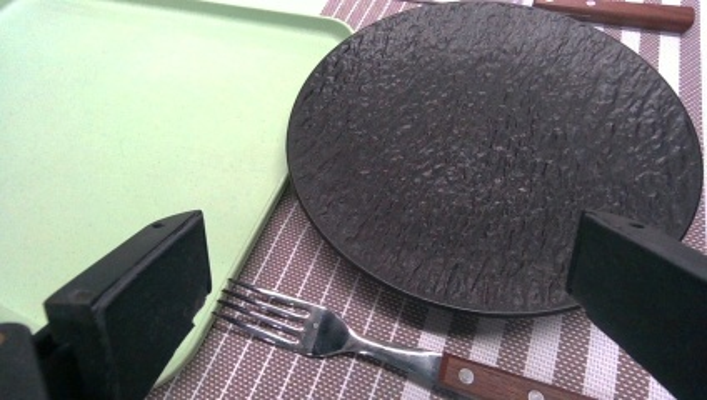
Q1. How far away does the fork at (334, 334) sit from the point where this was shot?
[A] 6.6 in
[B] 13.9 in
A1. [A]

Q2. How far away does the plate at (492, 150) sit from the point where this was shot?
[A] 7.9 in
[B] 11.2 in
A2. [A]

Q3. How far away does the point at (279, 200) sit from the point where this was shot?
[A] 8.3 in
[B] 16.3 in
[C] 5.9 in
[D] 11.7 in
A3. [A]

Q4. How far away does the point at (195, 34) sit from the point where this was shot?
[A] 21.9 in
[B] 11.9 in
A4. [B]

